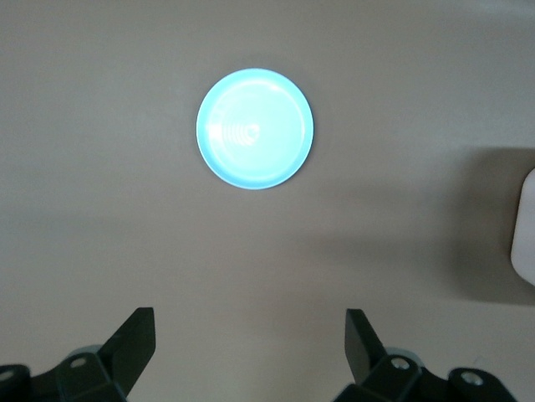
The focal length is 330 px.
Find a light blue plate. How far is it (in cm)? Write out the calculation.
Position in the image: (255, 128)
Endpoints: (255, 68), (255, 189)
Size in pixels = 189 - 68 = 121 px
Real size ≈ 18.8 cm
Depth = focal length * real size / size in pixels = 330 * 18.8 / 121 = 51.3 cm
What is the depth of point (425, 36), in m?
0.490
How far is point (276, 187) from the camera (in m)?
0.539
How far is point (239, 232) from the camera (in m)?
0.554
